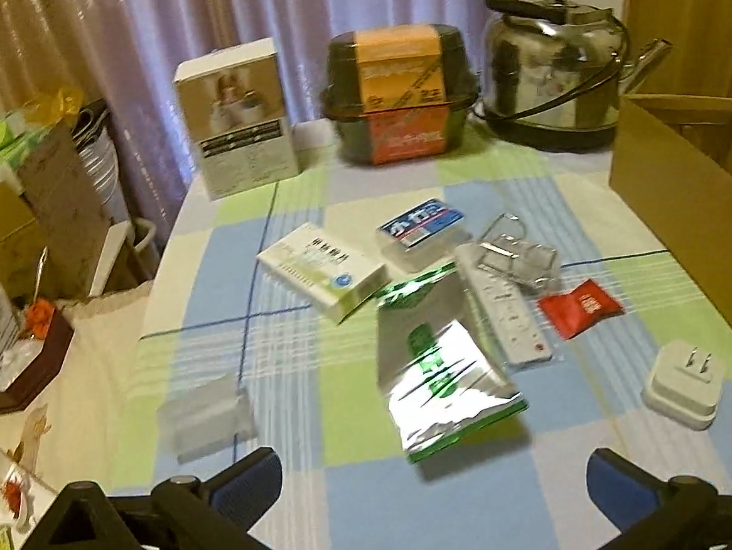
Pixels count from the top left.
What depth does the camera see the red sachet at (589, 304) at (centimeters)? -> 39.6 centimeters.
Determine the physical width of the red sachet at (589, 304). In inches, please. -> 1.4 inches.
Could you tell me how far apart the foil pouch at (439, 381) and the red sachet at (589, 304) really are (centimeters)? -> 17.0 centimeters.
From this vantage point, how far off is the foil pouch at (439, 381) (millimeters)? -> 307 millimeters.
